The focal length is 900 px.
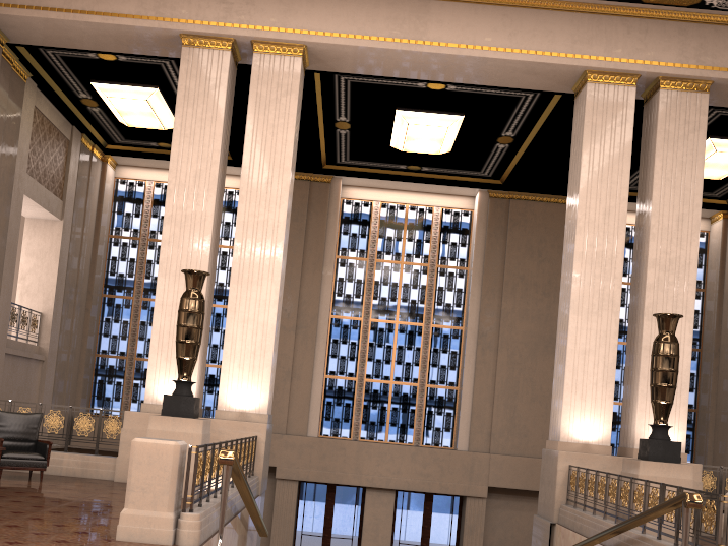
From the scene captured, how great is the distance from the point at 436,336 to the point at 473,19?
8.41 meters

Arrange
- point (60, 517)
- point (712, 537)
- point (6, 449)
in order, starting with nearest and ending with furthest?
point (60, 517) → point (6, 449) → point (712, 537)

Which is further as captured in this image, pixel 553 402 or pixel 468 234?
pixel 468 234

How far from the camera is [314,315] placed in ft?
63.1

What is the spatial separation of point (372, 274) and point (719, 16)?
9167 mm

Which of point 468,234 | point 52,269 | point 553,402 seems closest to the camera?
point 553,402

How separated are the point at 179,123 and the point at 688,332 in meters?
7.72

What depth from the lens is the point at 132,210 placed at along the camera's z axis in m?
20.2

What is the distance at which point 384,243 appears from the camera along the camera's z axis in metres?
20.2

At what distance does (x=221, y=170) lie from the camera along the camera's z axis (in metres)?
13.0

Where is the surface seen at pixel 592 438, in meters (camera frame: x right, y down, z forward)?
(3.15, 2.29, 12.29)

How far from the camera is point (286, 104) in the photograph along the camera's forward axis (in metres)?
13.0

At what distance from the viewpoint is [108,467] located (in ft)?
39.2

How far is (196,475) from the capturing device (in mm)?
7085

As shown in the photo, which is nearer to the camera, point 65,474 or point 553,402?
point 65,474

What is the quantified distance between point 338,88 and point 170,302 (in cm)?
486

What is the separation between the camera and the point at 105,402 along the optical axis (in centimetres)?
1945

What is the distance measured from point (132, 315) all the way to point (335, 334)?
177 inches

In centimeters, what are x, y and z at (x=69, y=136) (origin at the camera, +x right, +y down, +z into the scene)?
(-575, -264, 1768)

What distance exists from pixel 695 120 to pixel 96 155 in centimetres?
1203

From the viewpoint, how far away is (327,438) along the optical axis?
18.5 metres

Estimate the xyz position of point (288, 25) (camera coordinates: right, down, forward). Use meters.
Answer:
(-1.07, -3.45, 12.98)

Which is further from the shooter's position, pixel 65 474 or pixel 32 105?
pixel 32 105
